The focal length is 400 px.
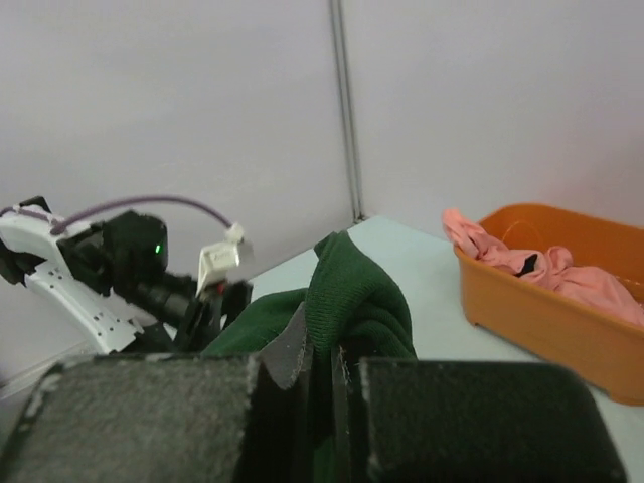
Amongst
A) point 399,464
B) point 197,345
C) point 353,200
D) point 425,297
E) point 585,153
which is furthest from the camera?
point 353,200

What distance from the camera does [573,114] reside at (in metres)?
0.680

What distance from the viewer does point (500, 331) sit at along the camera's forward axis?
0.714 m

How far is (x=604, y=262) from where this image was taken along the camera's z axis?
2.469ft

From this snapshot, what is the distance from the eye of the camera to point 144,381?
0.038 m

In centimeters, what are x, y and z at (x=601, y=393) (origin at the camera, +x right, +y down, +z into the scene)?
(43.4, 20.7, 59.6)

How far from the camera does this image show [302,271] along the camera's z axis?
1.028 meters

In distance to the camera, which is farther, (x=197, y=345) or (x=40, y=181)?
(x=40, y=181)

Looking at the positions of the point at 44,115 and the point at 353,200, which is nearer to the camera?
the point at 44,115

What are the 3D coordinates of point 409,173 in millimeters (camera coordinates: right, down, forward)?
(239, -231, 1059)

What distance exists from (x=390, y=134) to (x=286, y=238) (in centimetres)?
41.9

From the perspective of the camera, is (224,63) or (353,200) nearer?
(224,63)

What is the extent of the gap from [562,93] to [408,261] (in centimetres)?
49.1

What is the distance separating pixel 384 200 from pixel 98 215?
0.763m

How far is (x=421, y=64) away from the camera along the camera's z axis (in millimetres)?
872

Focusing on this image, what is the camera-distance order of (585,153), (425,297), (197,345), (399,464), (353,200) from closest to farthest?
(399,464) < (197,345) < (585,153) < (425,297) < (353,200)

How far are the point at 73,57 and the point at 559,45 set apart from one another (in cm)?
86.2

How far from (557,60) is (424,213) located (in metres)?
0.496

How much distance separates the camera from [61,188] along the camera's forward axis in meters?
0.762

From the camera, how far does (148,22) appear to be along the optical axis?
0.751 metres

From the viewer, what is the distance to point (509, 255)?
751 mm

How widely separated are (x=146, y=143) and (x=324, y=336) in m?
0.867

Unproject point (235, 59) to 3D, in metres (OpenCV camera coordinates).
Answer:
(-0.196, -0.458, 0.884)
